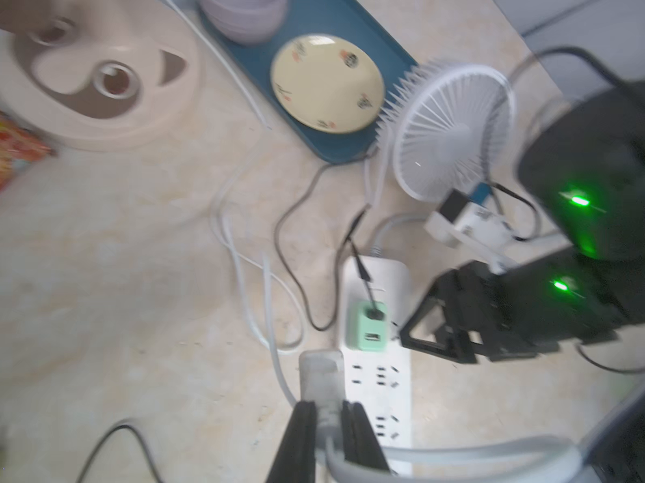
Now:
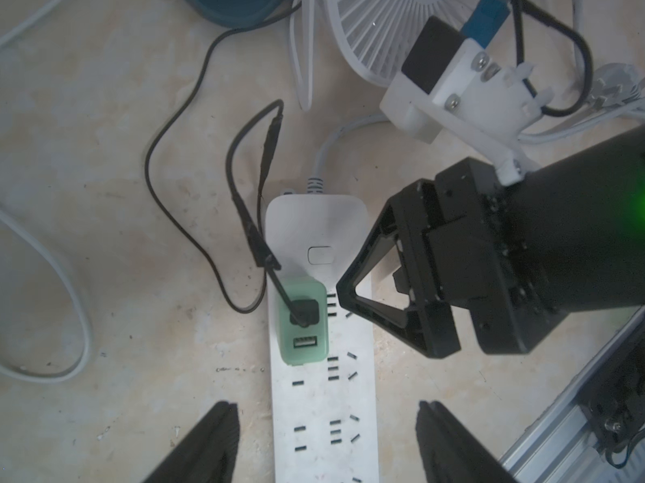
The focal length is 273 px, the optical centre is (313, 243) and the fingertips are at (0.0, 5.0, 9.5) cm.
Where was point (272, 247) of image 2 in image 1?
[348, 284]
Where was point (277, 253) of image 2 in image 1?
[350, 290]
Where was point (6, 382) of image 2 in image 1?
[170, 350]
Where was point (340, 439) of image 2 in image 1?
[383, 433]
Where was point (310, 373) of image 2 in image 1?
[365, 374]
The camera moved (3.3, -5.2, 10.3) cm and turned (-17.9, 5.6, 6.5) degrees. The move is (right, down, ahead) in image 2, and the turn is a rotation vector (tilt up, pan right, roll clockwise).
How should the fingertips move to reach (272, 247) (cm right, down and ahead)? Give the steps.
Match in image 1: (348, 284)
Lens distortion: small, but non-square pixels can throw off triangulation
Estimated depth ≈ 17.2 cm
Right of the camera = (x − centre x) × depth ÷ focal length = (272 − 313) × 17.2 ÷ 273 = -2.6 cm
Down from the camera = (y − centre y) × depth ÷ focal length = (247 − 243) × 17.2 ÷ 273 = 0.3 cm
Offset = (right, down, depth) − fingertips = (-2.6, 0.3, 17.2) − (0.0, 5.0, 9.5) = (-2.6, -4.7, 7.7) cm
Between the fingers? no
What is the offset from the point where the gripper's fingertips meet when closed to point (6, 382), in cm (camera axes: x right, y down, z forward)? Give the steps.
Match in image 1: (170, 350)
Lens distortion: small
Corrected for the turn = (170, 350) rotated by (17.9, -5.6, -6.5) degrees = (155, 279)
Parallax in x = 155 − 6 = 149 px
Pixels from centre = 155 − 313 = -158 px
Depth = (focal length × move right − pixels from centre × move ahead) ÷ parallax = (273 × 3.3 − (-158) × 10.3) ÷ 149 = (900.9 − (-1627.4)) ÷ 149 = 2528.3 ÷ 149 = 17.0 cm
Right of the camera ≈ -19.3 cm
Down from the camera ≈ 8.1 cm
Offset = (right, down, depth) − fingertips = (-19.3, 8.1, 17.0) − (0.0, 5.0, 9.5) = (-19.3, 3.1, 7.5) cm
Between the fingers? no
